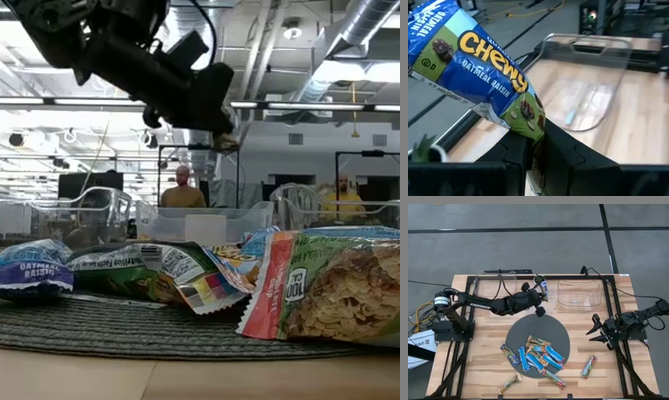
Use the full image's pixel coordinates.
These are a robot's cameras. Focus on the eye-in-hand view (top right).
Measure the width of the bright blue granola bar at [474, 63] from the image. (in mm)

The bright blue granola bar at [474, 63]: about 28 mm.

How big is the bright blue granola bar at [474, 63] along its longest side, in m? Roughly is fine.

0.07 m, roughly.

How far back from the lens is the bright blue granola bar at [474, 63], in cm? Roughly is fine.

I'd say 7 cm.

